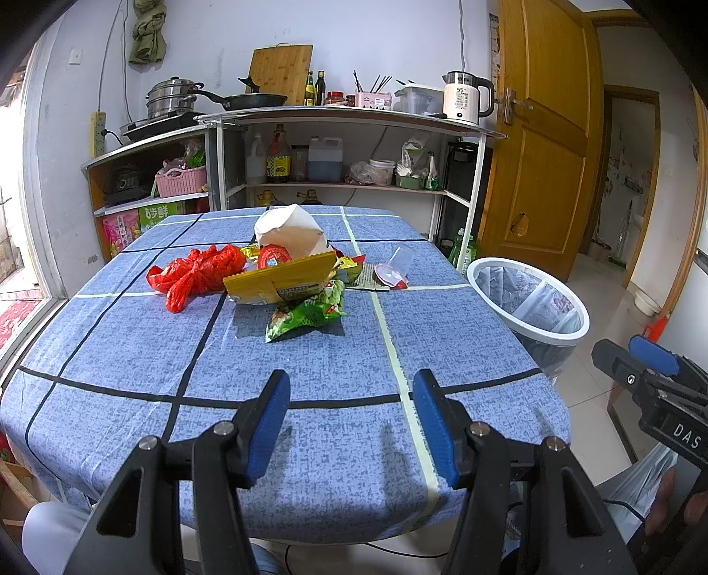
- What is the distance between the camera and the spot at x=185, y=137?
- 725 millimeters
- Pick the farther one: the spot at x=328, y=408 or the spot at x=172, y=255.
- the spot at x=172, y=255
- The spot at x=312, y=284 and the spot at x=426, y=468: which of them is farther from the lens?
- the spot at x=312, y=284
- I'd like the distance from the camera to the spot at x=502, y=314.
- 325 millimeters
- How far from the camera would you say the spot at x=507, y=409 is?
- 174 millimeters
- Estimate the distance that separates the spot at x=507, y=409 and the spot at x=502, y=314.
- 186 millimeters
- I'd like to know the distance between the spot at x=312, y=284 and the spot at x=328, y=408.
- 95 millimeters
